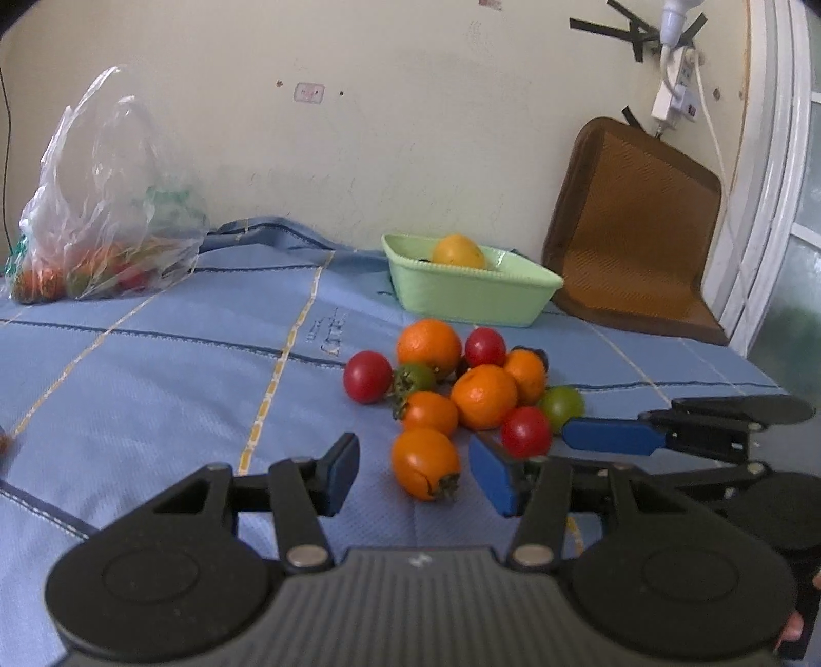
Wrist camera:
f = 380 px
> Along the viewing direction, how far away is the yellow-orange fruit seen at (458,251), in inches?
Roughly 16.2 inches from the viewpoint.
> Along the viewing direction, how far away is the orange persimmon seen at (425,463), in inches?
Roughly 6.3 inches from the viewpoint.
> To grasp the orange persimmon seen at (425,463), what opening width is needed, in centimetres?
Around 3.0 centimetres, I'd say.
